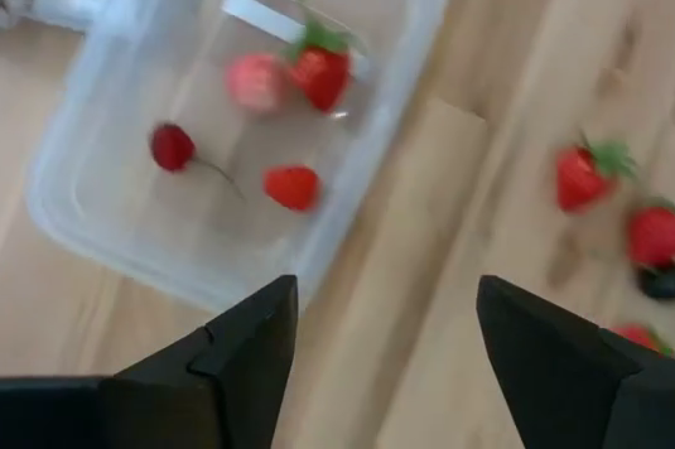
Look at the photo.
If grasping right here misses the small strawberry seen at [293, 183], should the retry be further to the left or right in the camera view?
Left
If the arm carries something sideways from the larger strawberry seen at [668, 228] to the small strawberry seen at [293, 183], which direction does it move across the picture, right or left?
Left
